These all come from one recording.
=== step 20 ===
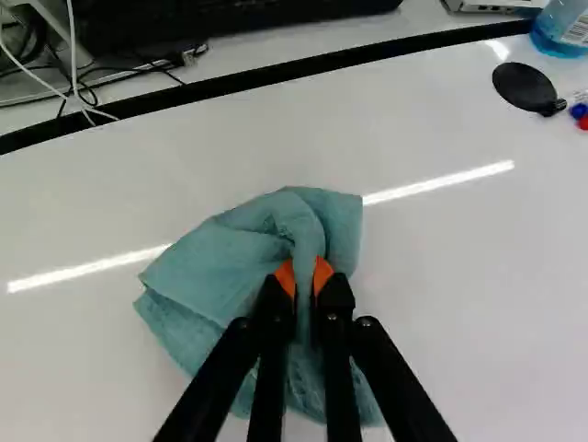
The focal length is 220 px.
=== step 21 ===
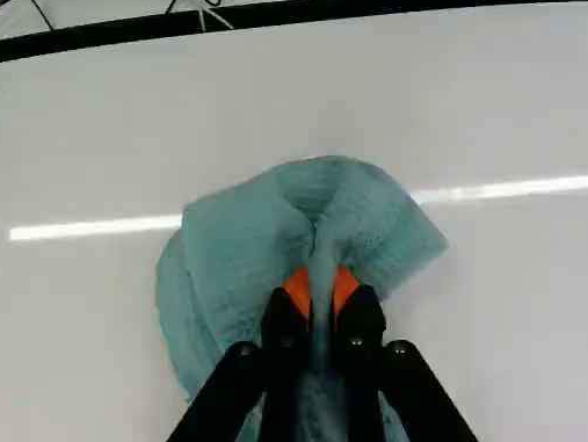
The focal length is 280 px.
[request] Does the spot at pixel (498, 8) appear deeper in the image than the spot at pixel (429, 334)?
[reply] yep
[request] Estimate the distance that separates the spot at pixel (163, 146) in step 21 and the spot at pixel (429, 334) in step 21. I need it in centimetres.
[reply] About 26.5 cm.
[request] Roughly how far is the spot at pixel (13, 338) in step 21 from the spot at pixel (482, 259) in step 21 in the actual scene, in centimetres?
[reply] Roughly 35.3 cm.
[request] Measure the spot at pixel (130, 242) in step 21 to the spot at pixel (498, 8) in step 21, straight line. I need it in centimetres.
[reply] Just about 42.7 cm.
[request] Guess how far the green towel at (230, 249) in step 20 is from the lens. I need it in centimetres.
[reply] It's about 18.0 cm away.
